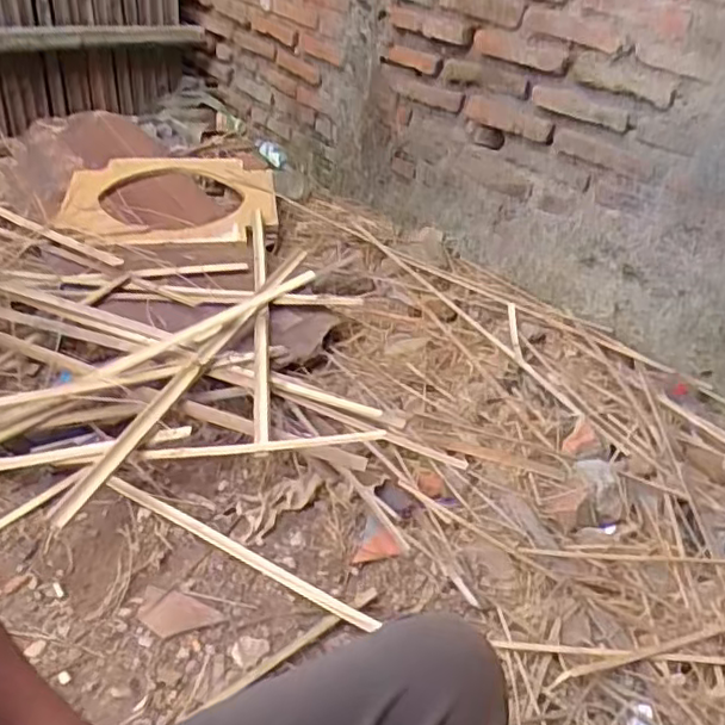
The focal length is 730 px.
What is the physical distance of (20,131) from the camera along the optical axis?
2114 mm

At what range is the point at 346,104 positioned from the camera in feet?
6.331

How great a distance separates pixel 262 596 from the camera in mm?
1028

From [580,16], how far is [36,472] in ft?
4.230

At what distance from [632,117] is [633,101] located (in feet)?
0.092

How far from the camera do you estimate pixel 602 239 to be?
1.526 m

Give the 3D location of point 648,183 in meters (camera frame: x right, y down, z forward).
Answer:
(0.553, -0.348, 1.405)

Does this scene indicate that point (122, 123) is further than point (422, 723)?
Yes

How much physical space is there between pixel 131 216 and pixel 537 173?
0.956 m

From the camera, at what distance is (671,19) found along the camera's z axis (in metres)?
1.246

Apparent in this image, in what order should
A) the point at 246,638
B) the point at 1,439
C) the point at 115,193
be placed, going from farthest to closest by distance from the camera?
the point at 115,193
the point at 1,439
the point at 246,638

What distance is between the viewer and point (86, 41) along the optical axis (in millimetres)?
2170

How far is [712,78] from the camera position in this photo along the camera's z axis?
4.163 feet

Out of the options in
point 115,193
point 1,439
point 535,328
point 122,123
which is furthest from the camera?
point 122,123

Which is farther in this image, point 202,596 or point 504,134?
point 504,134

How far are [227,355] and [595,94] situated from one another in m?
0.886

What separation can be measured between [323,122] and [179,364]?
38.62 inches

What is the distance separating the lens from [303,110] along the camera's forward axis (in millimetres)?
2073

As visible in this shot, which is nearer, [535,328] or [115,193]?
[535,328]

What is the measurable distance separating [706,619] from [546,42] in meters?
1.086

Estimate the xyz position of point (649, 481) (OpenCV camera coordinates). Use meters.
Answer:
(0.484, 0.200, 1.224)

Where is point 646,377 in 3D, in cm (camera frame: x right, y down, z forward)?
(57.6, 3.0, 147.0)

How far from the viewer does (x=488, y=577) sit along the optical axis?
3.523 feet
